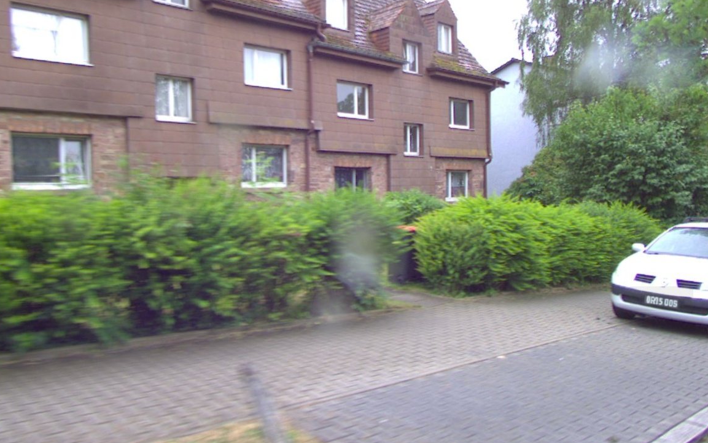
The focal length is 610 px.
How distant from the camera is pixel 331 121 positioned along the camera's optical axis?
1858cm

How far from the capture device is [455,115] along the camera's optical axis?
86.1 feet

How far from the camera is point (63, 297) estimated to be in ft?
17.2

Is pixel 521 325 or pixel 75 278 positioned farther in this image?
pixel 521 325

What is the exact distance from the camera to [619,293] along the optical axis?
9.14m

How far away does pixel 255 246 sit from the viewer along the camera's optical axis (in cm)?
685

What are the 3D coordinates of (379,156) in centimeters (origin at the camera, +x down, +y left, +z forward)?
(-206, -81, 2056)

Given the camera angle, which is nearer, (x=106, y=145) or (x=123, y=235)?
(x=123, y=235)

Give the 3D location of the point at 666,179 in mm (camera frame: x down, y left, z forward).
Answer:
(-1123, -8629, 18244)

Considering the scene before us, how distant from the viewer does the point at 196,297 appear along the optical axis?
634 cm

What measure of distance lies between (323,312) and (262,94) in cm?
989

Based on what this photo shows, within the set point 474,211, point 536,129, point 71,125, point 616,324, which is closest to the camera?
point 616,324

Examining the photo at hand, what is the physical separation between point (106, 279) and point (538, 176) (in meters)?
20.3

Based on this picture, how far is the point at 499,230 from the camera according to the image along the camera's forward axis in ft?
34.2

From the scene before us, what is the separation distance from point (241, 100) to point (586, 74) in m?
17.9

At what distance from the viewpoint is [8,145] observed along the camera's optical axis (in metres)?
11.9

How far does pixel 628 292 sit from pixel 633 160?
1038cm

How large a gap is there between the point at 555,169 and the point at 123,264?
20.6 m

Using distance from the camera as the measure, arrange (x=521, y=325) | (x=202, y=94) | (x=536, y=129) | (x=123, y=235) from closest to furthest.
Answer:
(x=123, y=235) < (x=521, y=325) < (x=202, y=94) < (x=536, y=129)

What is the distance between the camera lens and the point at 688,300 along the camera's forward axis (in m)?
8.36

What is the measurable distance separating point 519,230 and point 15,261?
25.7 feet

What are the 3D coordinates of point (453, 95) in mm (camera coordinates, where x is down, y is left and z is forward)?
(-4598, -3691, 23720)
